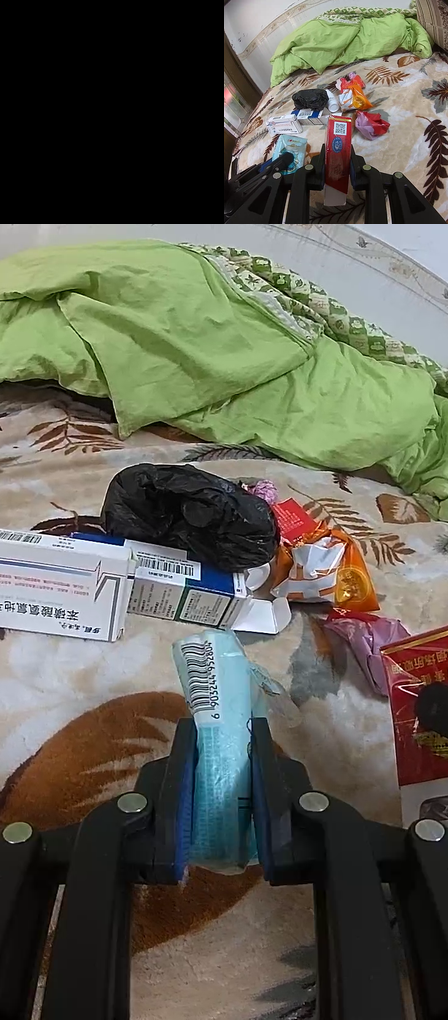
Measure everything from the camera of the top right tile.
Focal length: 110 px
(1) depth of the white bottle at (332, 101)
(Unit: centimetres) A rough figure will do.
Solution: 27 centimetres
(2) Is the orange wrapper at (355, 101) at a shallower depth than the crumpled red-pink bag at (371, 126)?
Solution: nope
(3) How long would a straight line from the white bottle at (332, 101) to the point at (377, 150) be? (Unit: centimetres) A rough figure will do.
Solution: 16 centimetres
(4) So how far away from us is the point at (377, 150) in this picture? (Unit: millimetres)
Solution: 164 millimetres
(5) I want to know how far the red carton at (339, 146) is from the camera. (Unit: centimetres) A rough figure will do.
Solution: 9 centimetres
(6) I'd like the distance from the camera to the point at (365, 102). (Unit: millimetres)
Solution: 217 millimetres
